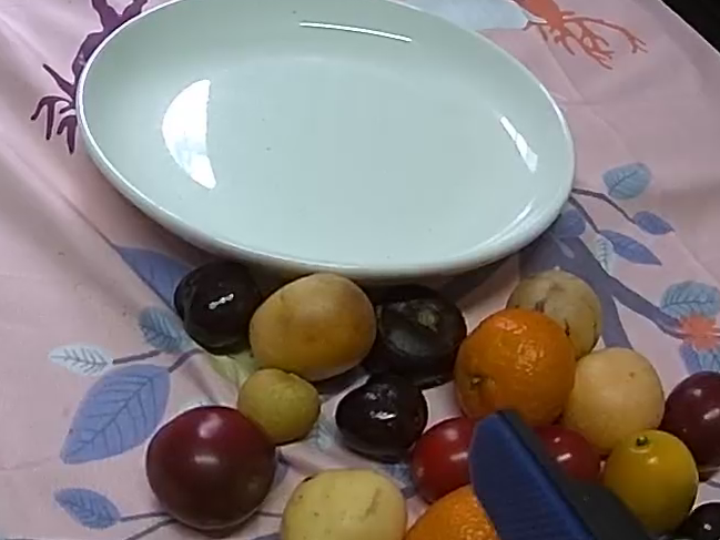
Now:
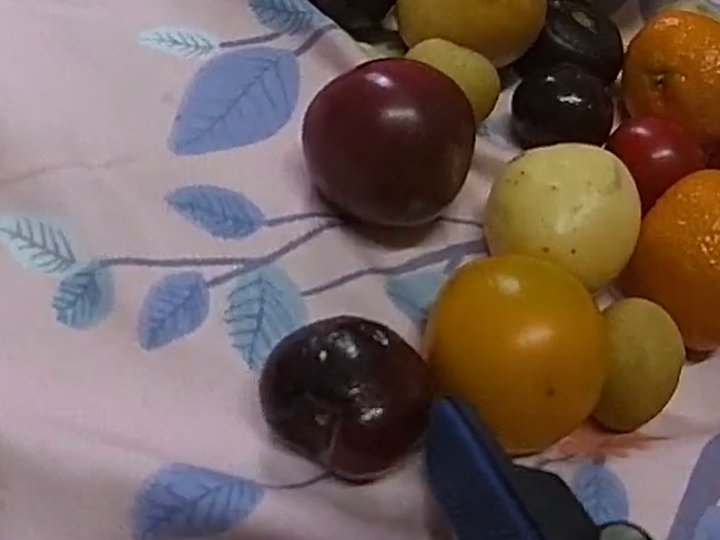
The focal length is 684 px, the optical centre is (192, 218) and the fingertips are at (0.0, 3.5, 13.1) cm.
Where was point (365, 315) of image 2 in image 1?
out of view
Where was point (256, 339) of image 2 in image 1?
out of view
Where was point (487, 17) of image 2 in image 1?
[310, 351]
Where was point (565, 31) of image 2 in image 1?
[402, 336]
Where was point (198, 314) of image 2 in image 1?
out of view
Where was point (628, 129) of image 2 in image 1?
[438, 431]
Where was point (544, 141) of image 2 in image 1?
[354, 450]
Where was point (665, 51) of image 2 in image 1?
[481, 358]
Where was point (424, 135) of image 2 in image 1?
[222, 474]
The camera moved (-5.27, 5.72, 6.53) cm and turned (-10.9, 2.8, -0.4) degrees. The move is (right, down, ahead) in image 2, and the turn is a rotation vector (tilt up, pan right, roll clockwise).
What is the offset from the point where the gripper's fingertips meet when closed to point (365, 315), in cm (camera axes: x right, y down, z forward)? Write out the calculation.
In image 1: out of view, so can't triangulate
Depth ≈ 14.5 cm
Right of the camera = (x - centre x) · depth / focal length = (365 - 192) · 14.5 / 684 = 3.7 cm
Down from the camera = (y - centre y) · depth / focal length = (315 - 218) · 14.5 / 684 = 2.1 cm
From the fingertips = (right, down, depth) - fingertips = (3.7, 2.1, 14.5) - (0.0, 3.5, 13.1) = (3.7, -1.4, 1.4) cm
Between the fingers? no
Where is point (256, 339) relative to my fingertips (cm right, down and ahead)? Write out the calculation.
In image 1: out of view, so can't triangulate
Depth ≈ 14.2 cm
Right of the camera = (x - centre x) · depth / focal length = (256 - 192) · 14.2 / 684 = 1.3 cm
Down from the camera = (y - centre y) · depth / focal length = (339 - 218) · 14.2 / 684 = 2.5 cm
From the fingertips = (right, down, depth) - fingertips = (1.3, 2.5, 14.2) - (0.0, 3.5, 13.1) = (1.3, -1.0, 1.1) cm
Between the fingers? maybe
